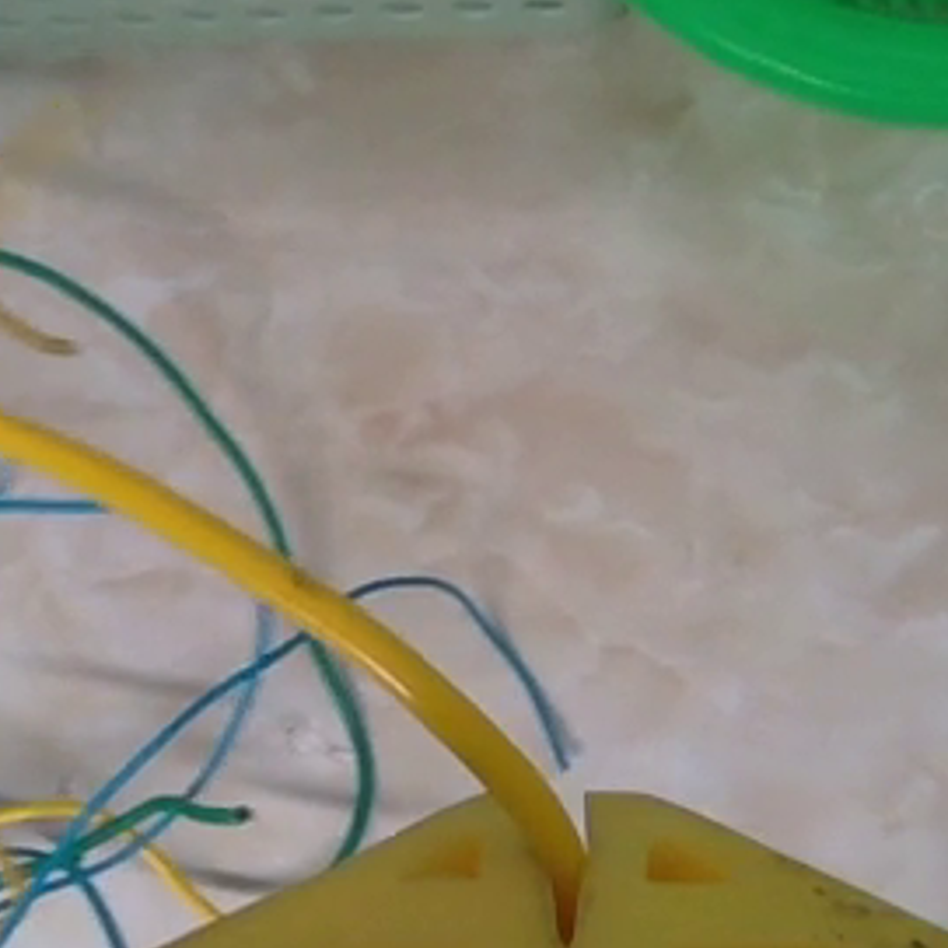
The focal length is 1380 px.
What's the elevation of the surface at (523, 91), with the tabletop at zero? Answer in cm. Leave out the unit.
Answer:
0.0
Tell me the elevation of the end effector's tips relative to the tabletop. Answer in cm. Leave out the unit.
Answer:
19.1
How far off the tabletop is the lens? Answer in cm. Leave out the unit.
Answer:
28.8
